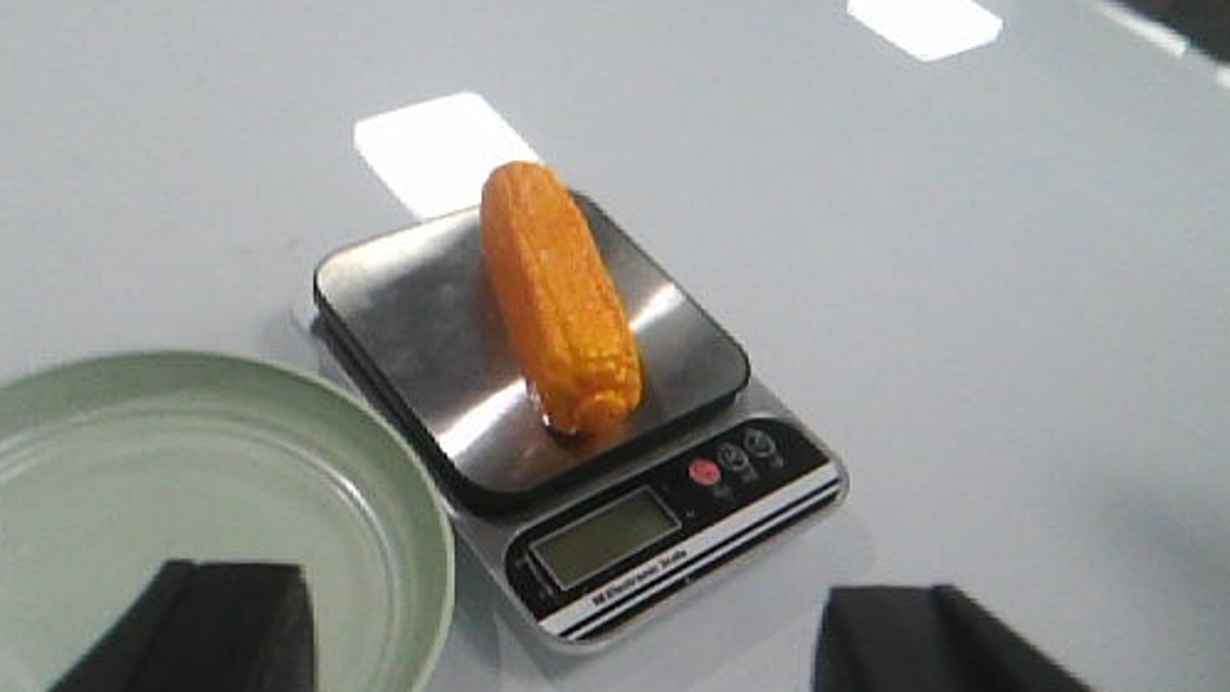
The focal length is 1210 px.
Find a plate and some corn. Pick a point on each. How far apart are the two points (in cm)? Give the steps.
Plate: at (1, 540), depth ≈ 41.0 cm
Corn: at (571, 339), depth ≈ 42.0 cm
Gap across the image ≈ 20.3 cm
Depth gap = 42.0 − 41.0 = 1.0 cm
Straight-line distance = √(gap across the image² + depth gap²) = √(20.3² + 1.0²) = 20.3 cm
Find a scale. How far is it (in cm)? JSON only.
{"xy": [594, 527], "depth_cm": 42.9}
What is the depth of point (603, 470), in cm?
44.5
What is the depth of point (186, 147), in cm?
58.8
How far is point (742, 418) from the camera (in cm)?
47.9
